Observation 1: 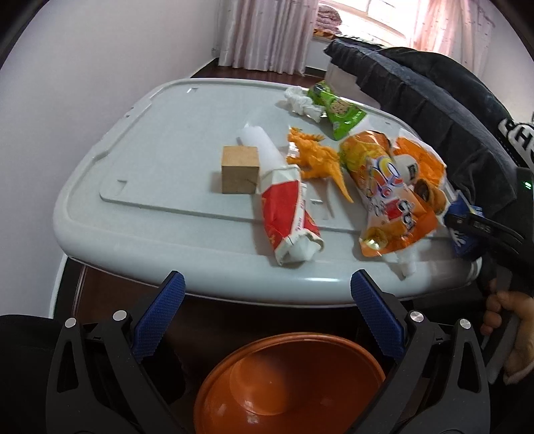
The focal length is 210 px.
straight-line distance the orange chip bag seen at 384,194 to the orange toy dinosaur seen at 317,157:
8.3cm
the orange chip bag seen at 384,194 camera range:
17.1cm
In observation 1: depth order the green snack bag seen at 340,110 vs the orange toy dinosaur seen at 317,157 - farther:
the green snack bag
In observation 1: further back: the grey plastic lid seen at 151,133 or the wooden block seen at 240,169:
the grey plastic lid
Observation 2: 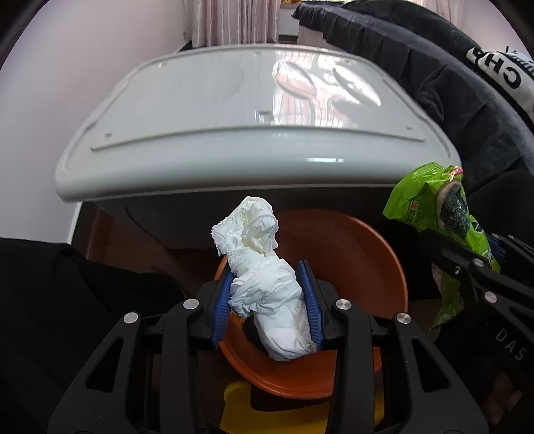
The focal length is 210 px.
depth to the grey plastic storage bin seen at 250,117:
22.4cm
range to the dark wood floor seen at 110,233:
52.7cm
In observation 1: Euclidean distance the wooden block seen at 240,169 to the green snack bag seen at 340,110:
22.1cm
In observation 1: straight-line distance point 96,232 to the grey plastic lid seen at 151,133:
17.6cm
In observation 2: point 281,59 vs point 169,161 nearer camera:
point 169,161
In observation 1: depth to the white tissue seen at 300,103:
31.3cm
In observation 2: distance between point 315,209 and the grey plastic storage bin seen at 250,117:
14.0cm
